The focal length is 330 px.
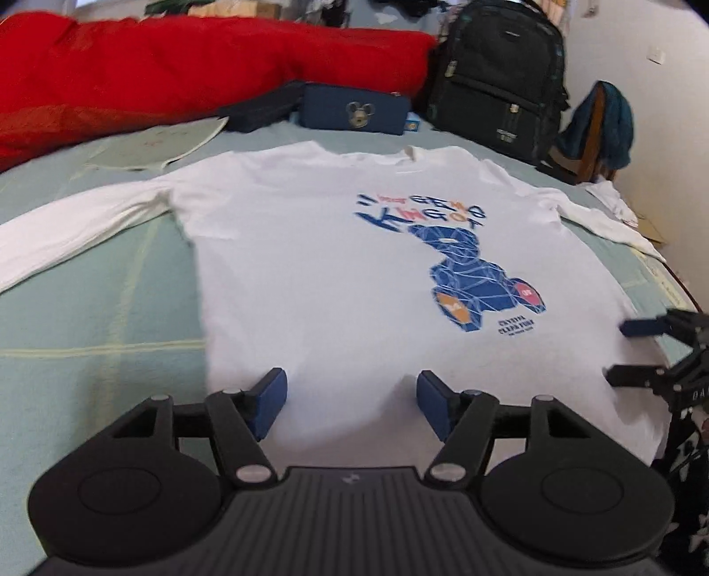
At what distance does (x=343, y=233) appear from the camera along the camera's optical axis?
0.258 metres

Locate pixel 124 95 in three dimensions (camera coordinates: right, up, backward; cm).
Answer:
(-38.9, 34.9, -38.3)

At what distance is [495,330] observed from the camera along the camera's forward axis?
0.686 feet

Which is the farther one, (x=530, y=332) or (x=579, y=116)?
(x=579, y=116)

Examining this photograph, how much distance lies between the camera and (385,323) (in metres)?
0.200

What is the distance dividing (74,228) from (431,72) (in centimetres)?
82.1

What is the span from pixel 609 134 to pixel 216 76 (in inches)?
54.70

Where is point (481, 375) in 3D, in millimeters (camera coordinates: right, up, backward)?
(75, -45, -180)

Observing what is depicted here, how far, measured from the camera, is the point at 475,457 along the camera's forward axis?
0.065 meters

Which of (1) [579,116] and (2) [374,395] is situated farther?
(1) [579,116]

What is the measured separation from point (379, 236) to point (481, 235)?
0.356 feet

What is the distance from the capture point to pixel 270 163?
332 mm

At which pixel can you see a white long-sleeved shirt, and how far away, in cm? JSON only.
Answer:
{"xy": [319, 266], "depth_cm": 22.7}

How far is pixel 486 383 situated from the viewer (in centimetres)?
17.7

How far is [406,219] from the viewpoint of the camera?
295mm

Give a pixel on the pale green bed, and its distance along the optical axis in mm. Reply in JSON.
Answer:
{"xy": [98, 319], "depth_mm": 158}

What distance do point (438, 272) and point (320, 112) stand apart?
40.4 centimetres

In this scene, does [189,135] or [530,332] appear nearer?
[530,332]

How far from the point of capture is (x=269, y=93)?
1.720ft
